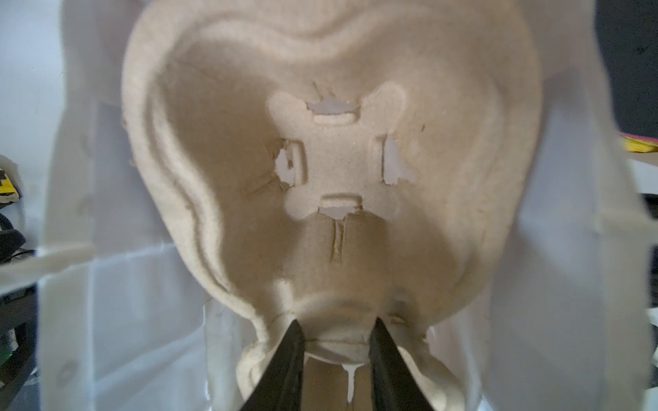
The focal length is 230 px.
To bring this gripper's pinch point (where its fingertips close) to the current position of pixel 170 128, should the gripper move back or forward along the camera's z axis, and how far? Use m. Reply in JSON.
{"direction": "back", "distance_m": 0.026}

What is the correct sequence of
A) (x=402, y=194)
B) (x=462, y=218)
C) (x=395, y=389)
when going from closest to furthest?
1. (x=395, y=389)
2. (x=462, y=218)
3. (x=402, y=194)

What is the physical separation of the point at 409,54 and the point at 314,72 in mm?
28

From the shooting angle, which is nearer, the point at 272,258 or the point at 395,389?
the point at 395,389

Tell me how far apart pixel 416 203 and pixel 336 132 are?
49 millimetres

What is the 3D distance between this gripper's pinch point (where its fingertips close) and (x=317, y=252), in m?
0.035

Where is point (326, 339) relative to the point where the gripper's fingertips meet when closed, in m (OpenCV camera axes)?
(-0.003, 0.005, 0.004)

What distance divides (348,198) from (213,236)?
6.4cm

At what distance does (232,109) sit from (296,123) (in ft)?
0.089

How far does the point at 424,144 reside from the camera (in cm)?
9.3

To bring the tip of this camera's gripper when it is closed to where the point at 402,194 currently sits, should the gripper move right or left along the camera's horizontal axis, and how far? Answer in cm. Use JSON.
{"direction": "right", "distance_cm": 3.4}

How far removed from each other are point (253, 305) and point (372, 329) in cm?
5.6

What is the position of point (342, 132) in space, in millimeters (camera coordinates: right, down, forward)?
(3, -28, 103)

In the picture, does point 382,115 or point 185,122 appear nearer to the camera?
point 185,122

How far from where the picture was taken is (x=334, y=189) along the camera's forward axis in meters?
0.120

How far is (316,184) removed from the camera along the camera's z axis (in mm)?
119

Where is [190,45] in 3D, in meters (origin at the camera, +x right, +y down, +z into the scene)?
(-0.039, -0.038, 0.061)

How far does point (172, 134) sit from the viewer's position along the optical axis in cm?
6.9

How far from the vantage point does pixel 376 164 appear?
0.111 metres

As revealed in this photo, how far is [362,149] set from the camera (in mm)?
107

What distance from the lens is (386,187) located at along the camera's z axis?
0.116 m

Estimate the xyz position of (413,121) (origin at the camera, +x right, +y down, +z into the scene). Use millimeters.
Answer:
(30, -29, 90)

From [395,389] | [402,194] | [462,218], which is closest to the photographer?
[395,389]

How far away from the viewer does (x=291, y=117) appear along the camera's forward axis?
100 mm

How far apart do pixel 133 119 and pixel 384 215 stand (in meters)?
0.105

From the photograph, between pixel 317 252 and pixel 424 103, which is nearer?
pixel 424 103

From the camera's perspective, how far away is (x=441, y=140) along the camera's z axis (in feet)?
0.282
